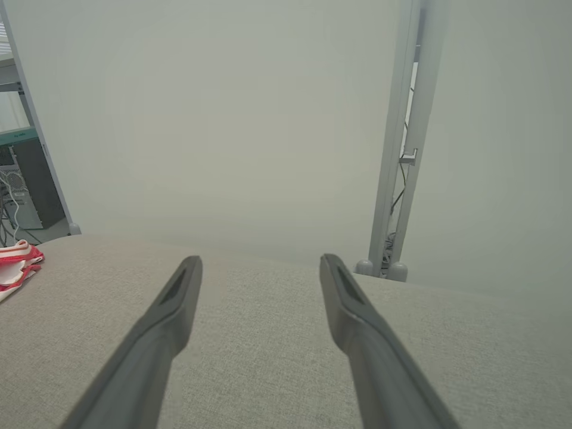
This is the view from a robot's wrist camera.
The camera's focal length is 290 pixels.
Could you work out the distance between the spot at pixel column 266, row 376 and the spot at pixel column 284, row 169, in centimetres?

50.7 centimetres

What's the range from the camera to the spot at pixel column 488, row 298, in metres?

0.406 metres

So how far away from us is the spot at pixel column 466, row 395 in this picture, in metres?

0.248 metres

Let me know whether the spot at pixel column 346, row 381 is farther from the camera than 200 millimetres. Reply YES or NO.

YES

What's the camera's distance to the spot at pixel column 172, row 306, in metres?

0.078 metres

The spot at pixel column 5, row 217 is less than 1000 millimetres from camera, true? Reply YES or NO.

NO

